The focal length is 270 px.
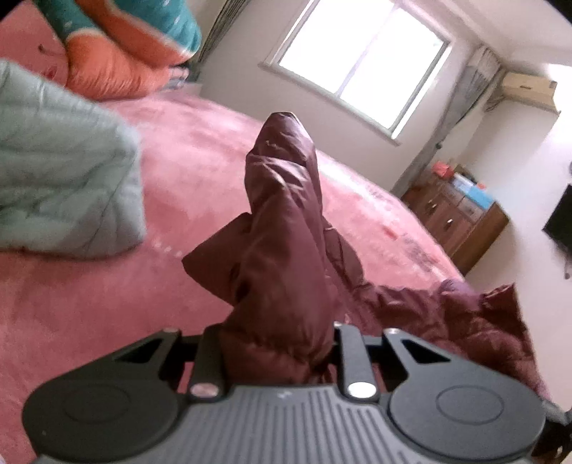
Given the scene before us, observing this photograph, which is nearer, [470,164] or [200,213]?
[200,213]

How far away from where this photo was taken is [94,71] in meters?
0.40

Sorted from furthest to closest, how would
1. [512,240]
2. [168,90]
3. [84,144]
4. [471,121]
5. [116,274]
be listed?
[471,121], [512,240], [168,90], [116,274], [84,144]

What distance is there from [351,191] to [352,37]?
1952 mm

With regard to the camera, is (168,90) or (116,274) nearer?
(116,274)

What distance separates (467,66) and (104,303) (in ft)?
10.26

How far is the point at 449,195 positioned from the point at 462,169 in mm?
319

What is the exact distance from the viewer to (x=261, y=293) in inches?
3.42

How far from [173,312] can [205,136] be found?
61.2 centimetres

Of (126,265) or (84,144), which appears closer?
(84,144)

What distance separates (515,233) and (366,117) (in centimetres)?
160.4

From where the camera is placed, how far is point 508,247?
1400mm

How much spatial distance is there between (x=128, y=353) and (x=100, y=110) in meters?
0.28

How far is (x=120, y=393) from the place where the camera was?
5.4 centimetres

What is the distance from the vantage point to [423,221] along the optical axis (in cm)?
206.4

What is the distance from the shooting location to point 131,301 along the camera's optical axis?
0.791 feet

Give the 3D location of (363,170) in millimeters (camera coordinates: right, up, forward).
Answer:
(755, 796, 2415)

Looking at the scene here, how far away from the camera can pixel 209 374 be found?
70 millimetres

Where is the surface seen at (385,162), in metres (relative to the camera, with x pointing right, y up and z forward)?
(0.969, 0.884, 2.360)

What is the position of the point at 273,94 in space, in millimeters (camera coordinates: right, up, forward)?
(-99, 1420, 2089)

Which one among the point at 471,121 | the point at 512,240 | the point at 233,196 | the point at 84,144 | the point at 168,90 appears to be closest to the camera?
the point at 84,144

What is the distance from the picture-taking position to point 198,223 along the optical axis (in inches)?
15.46

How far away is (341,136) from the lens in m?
2.27
